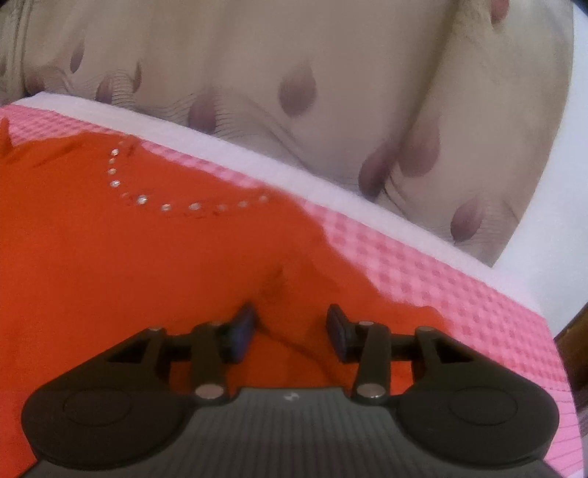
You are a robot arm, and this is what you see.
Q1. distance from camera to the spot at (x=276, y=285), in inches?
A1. 7.2 in

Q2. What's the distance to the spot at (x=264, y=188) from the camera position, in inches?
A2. 11.1 in

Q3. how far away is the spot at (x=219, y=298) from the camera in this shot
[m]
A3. 0.162 m

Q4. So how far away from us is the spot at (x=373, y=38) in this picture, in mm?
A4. 263 mm

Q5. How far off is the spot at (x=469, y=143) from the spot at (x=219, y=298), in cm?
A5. 34.3 cm

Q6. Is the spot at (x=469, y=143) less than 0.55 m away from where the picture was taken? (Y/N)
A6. Y

